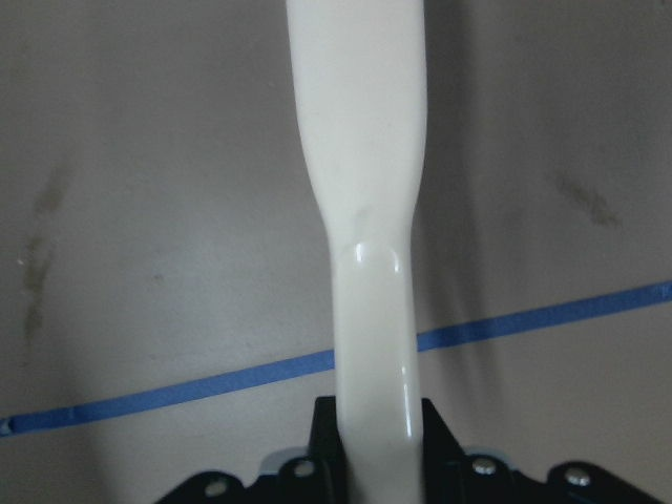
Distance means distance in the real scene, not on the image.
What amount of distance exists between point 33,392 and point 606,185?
311mm

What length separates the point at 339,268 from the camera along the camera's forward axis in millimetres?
142

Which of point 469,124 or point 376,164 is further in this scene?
point 469,124

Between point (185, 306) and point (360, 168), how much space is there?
0.15 metres

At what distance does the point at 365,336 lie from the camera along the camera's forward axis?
0.14 meters

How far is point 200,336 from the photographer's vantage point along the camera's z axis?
0.823 ft

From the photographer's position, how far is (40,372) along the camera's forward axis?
0.841ft

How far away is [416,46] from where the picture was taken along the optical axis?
14.3 cm

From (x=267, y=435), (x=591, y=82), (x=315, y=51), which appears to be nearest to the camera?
(x=315, y=51)

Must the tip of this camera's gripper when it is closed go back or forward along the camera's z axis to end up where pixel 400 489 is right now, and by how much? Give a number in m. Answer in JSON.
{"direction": "back", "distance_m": 0.027}

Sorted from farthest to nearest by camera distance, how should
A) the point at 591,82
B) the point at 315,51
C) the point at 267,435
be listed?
the point at 267,435, the point at 591,82, the point at 315,51

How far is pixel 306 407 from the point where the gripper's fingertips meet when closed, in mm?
99

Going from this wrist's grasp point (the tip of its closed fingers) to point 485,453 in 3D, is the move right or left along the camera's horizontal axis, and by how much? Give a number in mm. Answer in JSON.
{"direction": "right", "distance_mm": 24}

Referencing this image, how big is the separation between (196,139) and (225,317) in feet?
0.30

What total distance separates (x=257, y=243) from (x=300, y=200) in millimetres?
31

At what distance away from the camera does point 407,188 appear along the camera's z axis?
144mm

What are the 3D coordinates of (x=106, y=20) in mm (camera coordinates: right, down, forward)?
(-113, -113, 237)

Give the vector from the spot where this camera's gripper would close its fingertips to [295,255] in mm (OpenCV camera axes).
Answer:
(-33, -56, 85)

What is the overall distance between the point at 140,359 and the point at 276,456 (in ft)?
0.28

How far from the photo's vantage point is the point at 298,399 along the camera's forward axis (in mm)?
252

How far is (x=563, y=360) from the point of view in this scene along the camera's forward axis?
0.801ft

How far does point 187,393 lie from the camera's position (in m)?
0.25

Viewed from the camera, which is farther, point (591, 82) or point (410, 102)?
point (591, 82)

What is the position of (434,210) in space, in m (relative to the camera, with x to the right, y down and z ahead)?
(0.047, -0.020, 0.240)

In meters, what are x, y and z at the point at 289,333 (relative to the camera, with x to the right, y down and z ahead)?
(-0.025, 0.041, 0.249)

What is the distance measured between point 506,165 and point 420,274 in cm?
6.7
